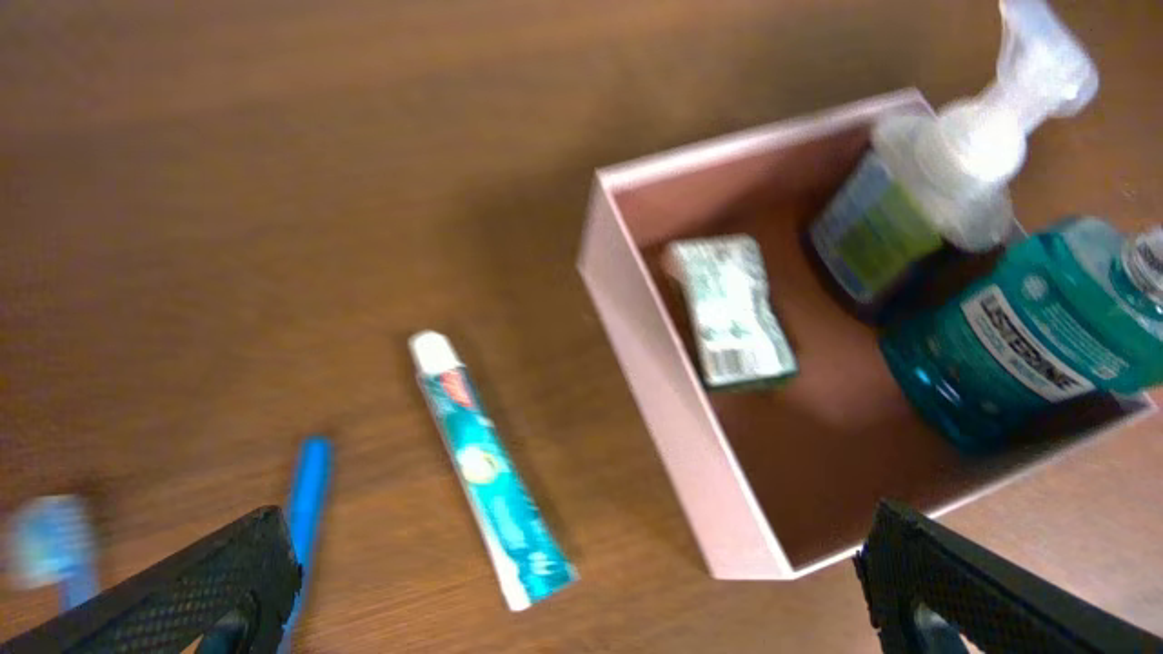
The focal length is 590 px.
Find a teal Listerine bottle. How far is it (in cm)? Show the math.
Pixel: (1047, 335)
Opposite edges: (1007, 251), (1065, 399)
Size in the image = √((1065 - 1007)² + (399 - 251)²) = 159 px
Physical size ≈ 7.2 cm
Distance from the camera = focal length × physical size / size in the image = 590 × 7.2 / 159 = 26.7 cm
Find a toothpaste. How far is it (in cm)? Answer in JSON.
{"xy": [535, 571], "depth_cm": 28.0}
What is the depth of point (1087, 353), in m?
0.24
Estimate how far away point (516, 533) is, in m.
0.28
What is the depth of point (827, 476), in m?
0.33
